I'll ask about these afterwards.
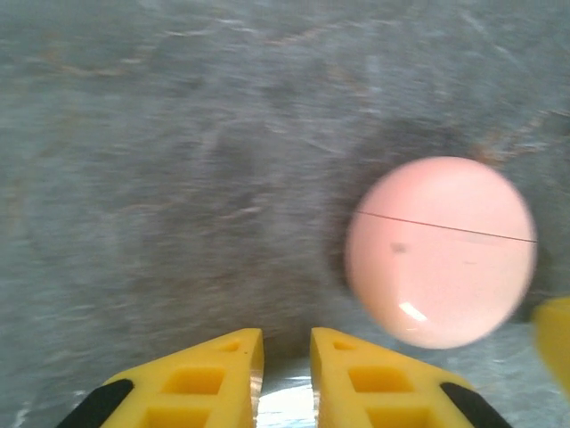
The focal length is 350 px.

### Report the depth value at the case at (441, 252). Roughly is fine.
about 84 millimeters

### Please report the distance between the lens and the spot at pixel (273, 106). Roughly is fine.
about 90 millimeters

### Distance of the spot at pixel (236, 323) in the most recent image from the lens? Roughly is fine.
about 92 millimeters

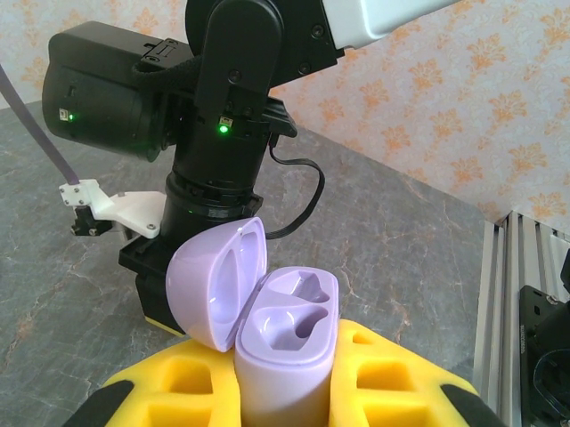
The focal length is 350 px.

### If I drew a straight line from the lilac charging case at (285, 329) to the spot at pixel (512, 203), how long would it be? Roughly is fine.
about 696 millimeters

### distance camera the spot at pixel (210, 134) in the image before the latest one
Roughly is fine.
about 87 millimeters

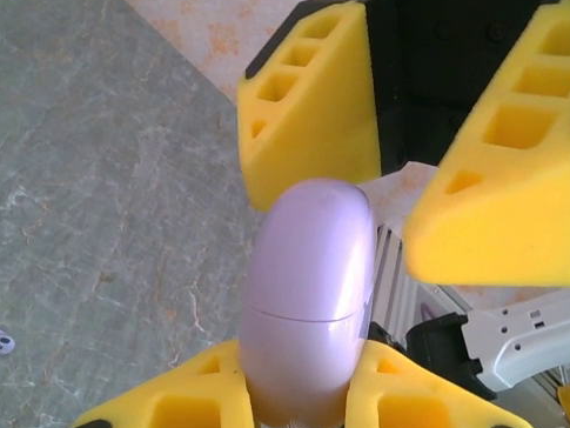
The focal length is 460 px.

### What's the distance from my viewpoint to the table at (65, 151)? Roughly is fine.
about 443 millimeters

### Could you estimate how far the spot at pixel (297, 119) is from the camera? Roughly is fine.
about 117 millimeters

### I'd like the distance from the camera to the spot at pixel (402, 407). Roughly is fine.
about 70 millimeters

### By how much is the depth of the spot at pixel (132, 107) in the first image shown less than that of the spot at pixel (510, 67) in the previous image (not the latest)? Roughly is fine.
460 millimeters

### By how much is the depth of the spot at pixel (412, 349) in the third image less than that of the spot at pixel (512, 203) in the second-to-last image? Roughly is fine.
174 millimeters

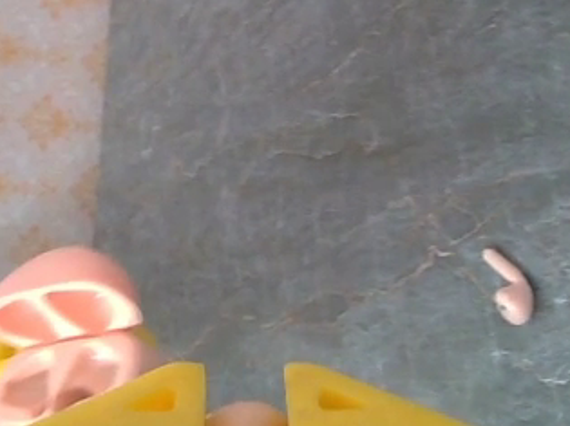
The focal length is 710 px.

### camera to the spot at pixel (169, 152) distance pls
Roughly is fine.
about 568 millimeters

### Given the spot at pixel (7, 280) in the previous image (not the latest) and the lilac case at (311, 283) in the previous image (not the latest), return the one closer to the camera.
the lilac case at (311, 283) in the previous image (not the latest)

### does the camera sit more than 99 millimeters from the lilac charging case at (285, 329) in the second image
no

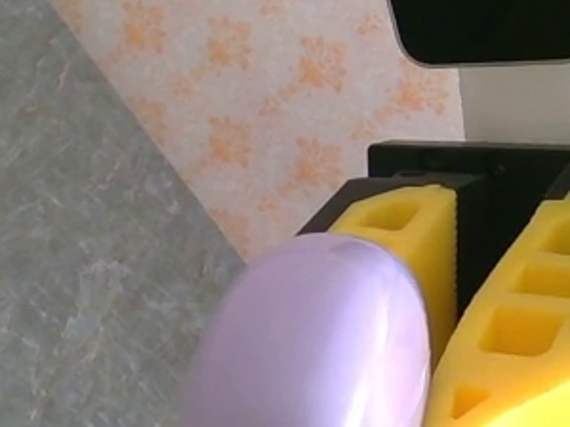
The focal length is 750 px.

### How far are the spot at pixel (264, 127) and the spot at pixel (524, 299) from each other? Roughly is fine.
about 634 millimeters

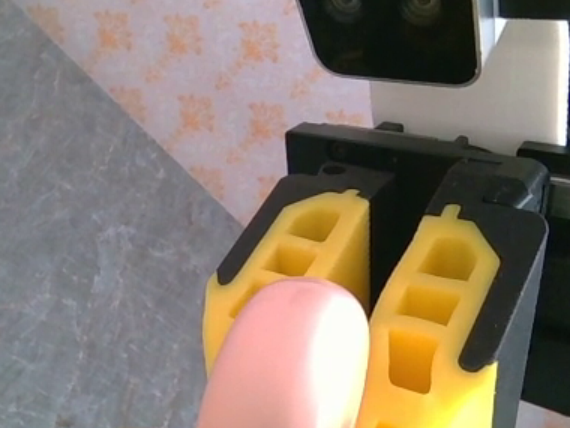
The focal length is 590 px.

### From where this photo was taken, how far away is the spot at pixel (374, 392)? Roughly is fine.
about 103 millimeters

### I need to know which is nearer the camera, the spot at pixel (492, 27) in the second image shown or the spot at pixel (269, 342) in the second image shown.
the spot at pixel (269, 342) in the second image shown

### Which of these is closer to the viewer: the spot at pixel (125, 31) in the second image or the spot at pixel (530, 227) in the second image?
the spot at pixel (125, 31) in the second image

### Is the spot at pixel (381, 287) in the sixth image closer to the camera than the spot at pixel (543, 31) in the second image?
yes

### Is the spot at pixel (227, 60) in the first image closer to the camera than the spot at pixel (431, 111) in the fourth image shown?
yes

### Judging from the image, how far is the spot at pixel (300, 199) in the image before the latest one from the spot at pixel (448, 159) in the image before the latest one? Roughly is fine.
about 577 millimeters

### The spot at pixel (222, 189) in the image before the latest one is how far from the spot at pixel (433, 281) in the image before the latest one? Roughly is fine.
about 639 millimeters

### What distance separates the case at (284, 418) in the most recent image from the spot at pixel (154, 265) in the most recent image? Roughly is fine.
about 514 millimeters

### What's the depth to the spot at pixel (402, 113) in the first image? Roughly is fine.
about 98 millimeters

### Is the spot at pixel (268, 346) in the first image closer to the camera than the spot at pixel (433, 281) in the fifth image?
yes

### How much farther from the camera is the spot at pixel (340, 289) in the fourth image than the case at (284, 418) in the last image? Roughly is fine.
307 millimeters

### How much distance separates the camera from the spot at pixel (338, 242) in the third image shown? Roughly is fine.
about 75 millimeters

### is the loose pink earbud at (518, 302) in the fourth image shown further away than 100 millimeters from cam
yes

